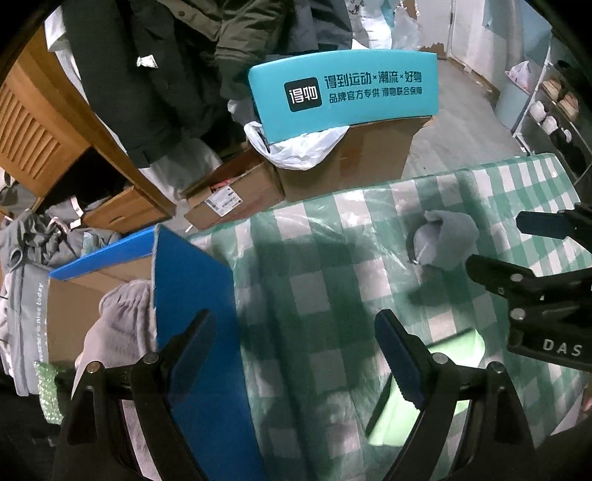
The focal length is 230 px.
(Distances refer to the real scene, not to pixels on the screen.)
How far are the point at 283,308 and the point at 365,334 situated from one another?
0.074 meters

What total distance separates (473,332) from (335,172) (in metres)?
0.403

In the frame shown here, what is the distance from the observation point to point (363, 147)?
40.3cm

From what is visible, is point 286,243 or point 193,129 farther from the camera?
point 193,129

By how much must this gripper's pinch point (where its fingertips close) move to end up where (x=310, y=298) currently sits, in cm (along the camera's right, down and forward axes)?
(1.3, 0.7, 5.8)

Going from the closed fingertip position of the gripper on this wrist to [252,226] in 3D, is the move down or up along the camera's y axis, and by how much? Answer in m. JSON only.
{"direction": "up", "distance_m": 0.056}

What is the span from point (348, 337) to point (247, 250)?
12.0 cm

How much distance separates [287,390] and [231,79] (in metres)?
0.385

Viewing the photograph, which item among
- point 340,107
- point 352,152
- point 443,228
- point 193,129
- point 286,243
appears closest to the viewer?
point 443,228

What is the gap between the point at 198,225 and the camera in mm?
569

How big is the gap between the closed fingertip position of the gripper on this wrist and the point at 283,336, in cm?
6.0

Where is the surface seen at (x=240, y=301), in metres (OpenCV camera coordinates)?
(-0.051, 0.049, 0.204)

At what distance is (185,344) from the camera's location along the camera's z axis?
78 millimetres

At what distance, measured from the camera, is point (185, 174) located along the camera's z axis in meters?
0.568

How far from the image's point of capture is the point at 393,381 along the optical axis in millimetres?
155

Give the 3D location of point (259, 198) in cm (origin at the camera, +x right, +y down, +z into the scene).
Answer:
(-9.7, -13.9, 60.8)

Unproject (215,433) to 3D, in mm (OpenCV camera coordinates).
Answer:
(-52, 121, 105)

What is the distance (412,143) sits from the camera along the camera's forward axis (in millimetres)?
668

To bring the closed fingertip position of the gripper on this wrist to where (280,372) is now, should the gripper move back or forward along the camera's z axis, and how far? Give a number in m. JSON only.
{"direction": "forward", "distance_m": 0.039}

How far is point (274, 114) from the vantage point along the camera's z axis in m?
0.301

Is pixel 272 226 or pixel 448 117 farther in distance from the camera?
pixel 448 117

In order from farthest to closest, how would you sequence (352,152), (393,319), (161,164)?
1. (161,164)
2. (352,152)
3. (393,319)

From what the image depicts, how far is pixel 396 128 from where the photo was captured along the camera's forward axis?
1.230ft

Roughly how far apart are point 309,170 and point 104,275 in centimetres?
40.5

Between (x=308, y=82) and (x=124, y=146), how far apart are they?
360mm

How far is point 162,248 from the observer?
11.6cm

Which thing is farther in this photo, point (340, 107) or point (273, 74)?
point (340, 107)
